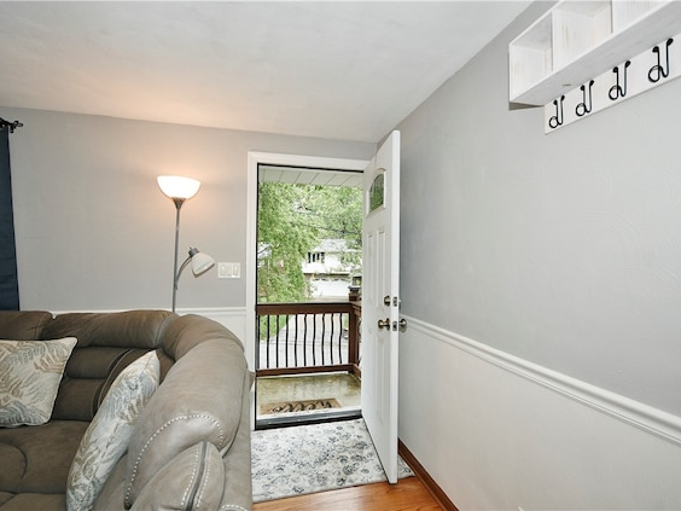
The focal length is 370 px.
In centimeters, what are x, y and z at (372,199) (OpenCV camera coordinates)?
(24, -41, 271)

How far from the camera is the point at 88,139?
8.72 feet

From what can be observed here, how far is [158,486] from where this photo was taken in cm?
69

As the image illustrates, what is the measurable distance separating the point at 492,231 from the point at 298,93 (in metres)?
1.41

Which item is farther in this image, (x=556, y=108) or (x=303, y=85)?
(x=303, y=85)

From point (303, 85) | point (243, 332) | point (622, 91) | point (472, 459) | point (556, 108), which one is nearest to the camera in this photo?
point (622, 91)

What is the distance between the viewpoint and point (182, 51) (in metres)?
1.78

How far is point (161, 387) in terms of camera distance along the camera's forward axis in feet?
3.52

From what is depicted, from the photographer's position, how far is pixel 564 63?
39.7 inches

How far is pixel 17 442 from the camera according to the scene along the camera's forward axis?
1642 millimetres

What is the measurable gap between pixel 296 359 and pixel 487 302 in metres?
3.26

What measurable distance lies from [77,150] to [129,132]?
36 cm

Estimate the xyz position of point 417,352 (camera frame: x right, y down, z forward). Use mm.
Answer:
(490, 613, 2315)

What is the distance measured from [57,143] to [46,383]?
1.68 metres

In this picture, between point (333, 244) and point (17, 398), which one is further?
point (333, 244)

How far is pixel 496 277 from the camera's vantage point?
1.56 meters

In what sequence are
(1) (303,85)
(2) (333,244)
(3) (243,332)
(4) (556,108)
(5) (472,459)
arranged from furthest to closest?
1. (2) (333,244)
2. (3) (243,332)
3. (1) (303,85)
4. (5) (472,459)
5. (4) (556,108)

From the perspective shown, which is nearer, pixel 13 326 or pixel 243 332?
pixel 13 326

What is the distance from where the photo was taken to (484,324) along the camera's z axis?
1.64 m

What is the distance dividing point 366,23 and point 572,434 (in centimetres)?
171

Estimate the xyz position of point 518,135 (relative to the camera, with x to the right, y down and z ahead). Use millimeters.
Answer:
(712, -476, 1438)

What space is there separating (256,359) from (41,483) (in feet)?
6.58

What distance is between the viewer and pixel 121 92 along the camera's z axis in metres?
2.26
